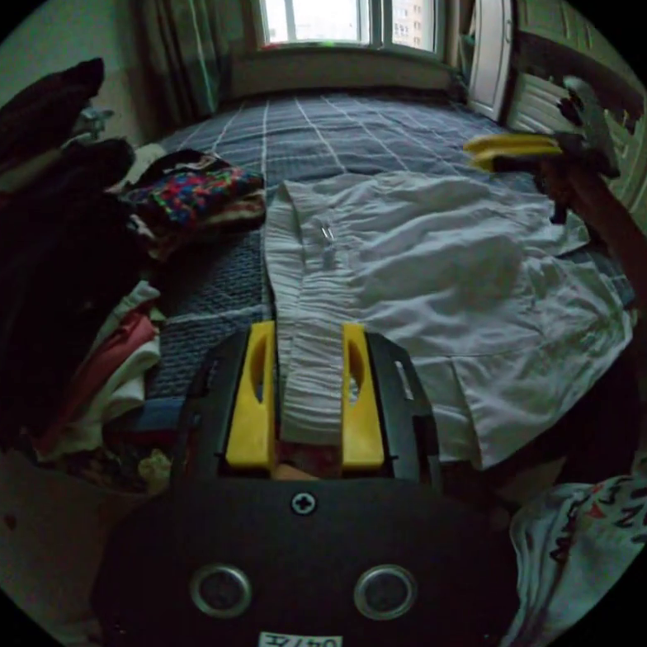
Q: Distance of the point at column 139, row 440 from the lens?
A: I'd say 20.6 centimetres.
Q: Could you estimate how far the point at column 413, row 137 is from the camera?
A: 73.6 centimetres, roughly.
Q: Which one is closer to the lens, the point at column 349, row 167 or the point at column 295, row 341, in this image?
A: Should be the point at column 295, row 341.
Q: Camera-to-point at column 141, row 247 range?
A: Roughly 26.2 centimetres.
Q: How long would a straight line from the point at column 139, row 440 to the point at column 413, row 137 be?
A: Roughly 120.4 centimetres in a straight line.
